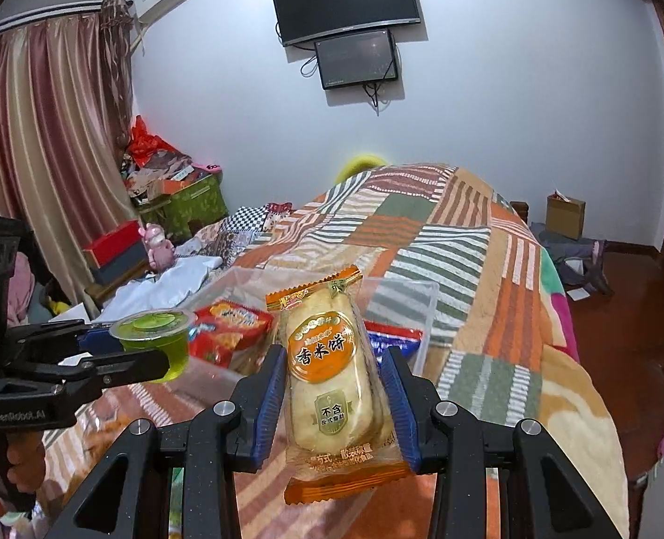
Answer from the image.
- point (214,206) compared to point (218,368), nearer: point (218,368)
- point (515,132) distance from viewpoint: 1.16 m
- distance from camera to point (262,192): 1.82 m
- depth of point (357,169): 1.55 m
